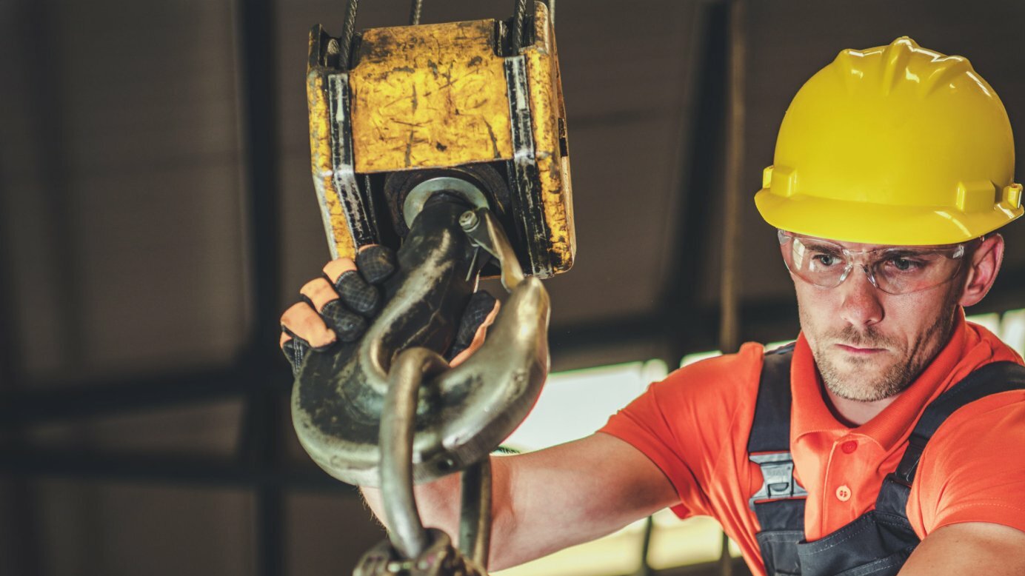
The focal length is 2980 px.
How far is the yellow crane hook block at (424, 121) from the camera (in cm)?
219.5
